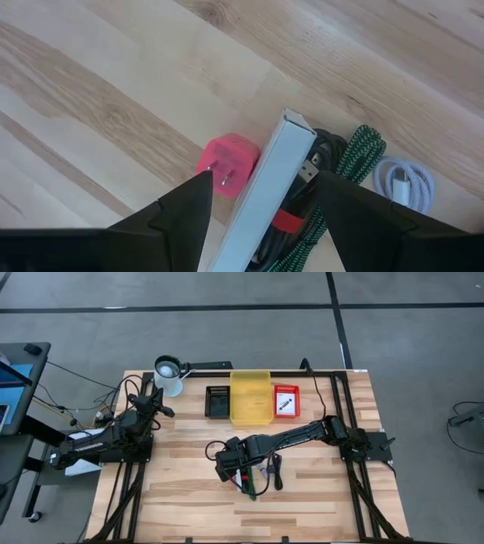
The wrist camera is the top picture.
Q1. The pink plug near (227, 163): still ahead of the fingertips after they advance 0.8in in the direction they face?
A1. Yes

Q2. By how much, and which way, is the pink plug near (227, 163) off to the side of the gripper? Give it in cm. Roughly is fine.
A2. left 2

